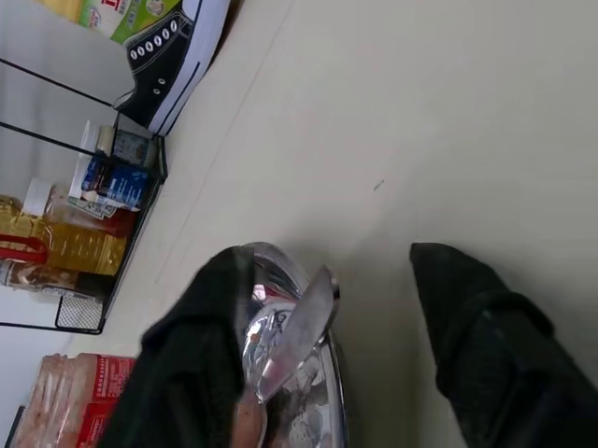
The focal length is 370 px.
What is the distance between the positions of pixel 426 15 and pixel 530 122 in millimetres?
69

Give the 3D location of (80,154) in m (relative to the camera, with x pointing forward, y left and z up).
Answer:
(0.514, 0.304, 0.102)

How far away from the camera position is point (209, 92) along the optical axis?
1.305 feet

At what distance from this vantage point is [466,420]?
71 mm

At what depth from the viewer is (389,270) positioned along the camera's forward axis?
0.11m

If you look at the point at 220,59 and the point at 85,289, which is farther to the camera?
the point at 85,289

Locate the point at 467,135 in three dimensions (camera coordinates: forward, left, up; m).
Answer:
(0.105, -0.049, 0.026)

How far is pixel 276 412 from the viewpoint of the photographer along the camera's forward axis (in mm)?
141

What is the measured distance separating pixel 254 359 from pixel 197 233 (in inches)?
6.56

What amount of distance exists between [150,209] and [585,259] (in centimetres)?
49.5

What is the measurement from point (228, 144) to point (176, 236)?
0.11m

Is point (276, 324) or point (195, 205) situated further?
point (195, 205)

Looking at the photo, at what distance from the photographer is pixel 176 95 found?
48.9cm

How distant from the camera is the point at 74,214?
0.53 metres

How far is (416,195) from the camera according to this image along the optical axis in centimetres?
11.2

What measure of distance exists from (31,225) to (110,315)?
0.17 m

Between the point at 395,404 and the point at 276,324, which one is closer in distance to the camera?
the point at 395,404

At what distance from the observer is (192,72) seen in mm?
450

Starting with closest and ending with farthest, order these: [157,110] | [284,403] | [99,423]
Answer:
[284,403], [99,423], [157,110]

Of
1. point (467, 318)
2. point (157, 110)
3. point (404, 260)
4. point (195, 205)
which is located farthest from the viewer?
point (157, 110)

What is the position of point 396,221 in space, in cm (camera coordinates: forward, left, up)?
(11.6, -3.2, 0.2)

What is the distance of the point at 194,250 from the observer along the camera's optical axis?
29.3 centimetres

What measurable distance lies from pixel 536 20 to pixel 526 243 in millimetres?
62
